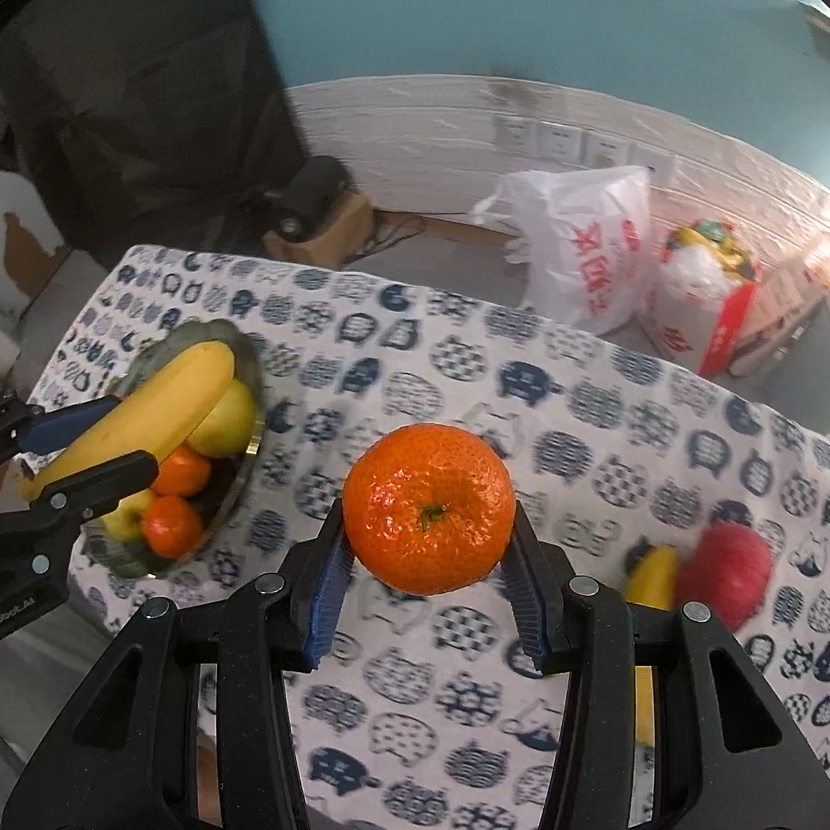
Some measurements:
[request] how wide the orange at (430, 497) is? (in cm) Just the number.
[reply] 4.3
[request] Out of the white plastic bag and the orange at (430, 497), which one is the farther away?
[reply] white plastic bag
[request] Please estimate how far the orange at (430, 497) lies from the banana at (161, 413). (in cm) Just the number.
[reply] 12.8
